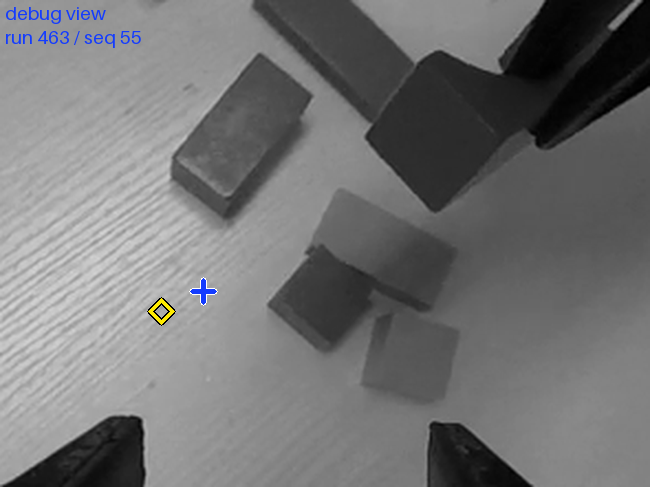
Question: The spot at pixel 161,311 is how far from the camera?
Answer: 12.1 in.

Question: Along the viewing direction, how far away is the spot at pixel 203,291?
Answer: 12.3 in.

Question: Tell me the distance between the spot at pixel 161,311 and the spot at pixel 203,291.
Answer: 0.7 in.

